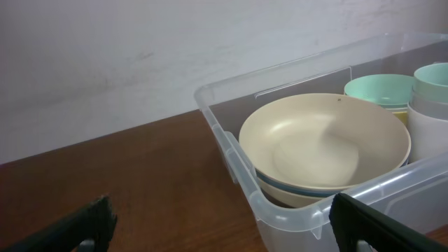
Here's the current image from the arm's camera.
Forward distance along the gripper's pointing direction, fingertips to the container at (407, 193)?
I'd say 4.4 cm.
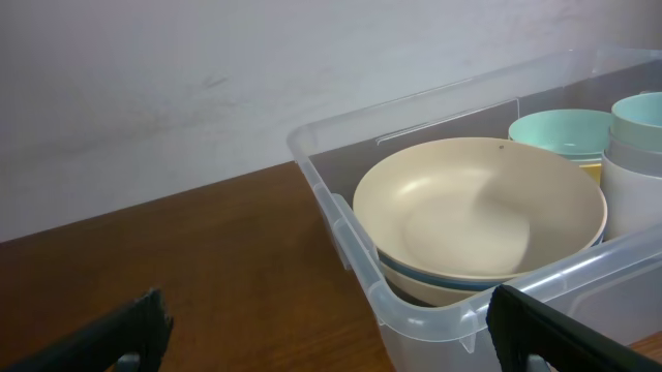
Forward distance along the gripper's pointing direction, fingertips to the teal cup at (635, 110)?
I'd say 19.6 cm.
